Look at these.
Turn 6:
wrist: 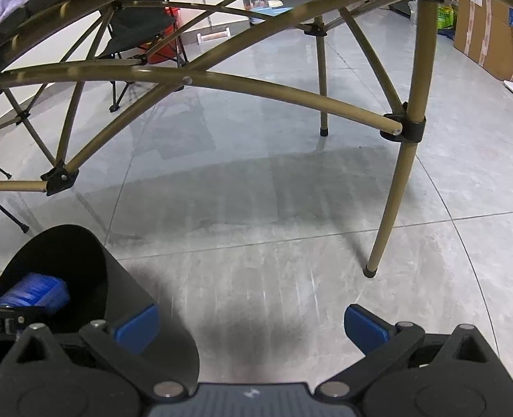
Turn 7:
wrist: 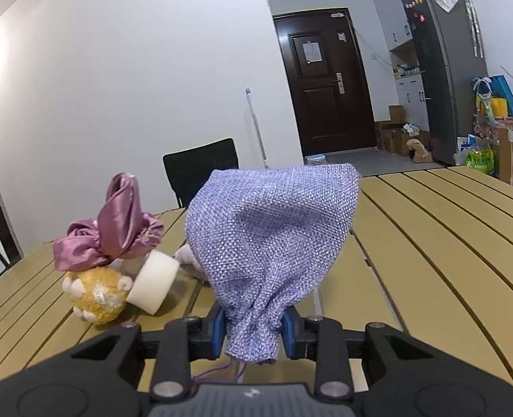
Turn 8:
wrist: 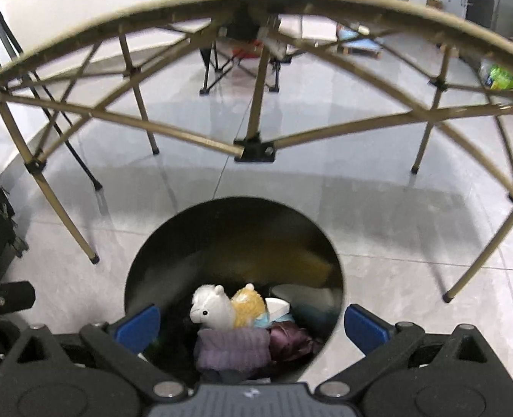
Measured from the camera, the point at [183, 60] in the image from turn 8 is 163.0cm away.
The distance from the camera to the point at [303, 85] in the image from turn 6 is 96.2cm.
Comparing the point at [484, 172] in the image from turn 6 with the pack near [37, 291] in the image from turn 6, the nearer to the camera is the pack near [37, 291] in the image from turn 6.
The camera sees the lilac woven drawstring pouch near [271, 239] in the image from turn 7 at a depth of 12.5cm.
